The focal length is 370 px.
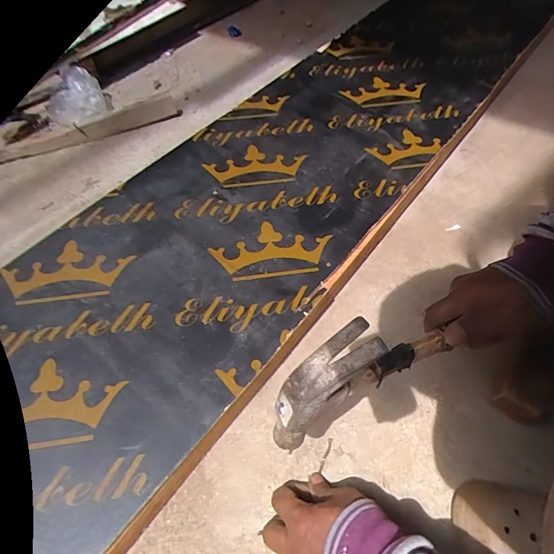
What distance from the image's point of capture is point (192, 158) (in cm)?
63.7

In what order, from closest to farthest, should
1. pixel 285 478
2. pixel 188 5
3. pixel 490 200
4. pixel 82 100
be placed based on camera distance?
pixel 285 478 < pixel 490 200 < pixel 82 100 < pixel 188 5

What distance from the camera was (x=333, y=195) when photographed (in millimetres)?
587

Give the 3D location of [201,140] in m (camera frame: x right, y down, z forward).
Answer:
(-0.136, -0.245, 0.676)

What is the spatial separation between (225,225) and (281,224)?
0.083 m

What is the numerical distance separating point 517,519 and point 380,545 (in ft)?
0.503

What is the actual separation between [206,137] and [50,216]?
0.304 m

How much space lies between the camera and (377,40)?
891mm

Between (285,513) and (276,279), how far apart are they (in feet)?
0.868

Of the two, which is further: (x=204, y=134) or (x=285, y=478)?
(x=204, y=134)

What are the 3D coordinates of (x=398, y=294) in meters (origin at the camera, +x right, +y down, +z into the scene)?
(0.175, 0.025, 0.537)

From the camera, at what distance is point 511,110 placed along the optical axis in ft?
2.647

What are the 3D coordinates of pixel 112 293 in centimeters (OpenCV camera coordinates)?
(-21.4, 2.2, 48.8)

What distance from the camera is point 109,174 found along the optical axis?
0.716m

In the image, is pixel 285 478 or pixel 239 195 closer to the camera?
pixel 285 478

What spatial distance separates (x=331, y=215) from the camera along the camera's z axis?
1.844 feet

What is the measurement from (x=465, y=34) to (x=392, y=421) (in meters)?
0.951

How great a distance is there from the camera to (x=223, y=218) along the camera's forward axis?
0.563 meters

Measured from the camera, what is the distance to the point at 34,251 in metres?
0.528

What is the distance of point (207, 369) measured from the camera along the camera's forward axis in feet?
1.408

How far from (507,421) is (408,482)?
0.146 meters

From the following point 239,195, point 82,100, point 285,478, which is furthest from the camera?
point 82,100
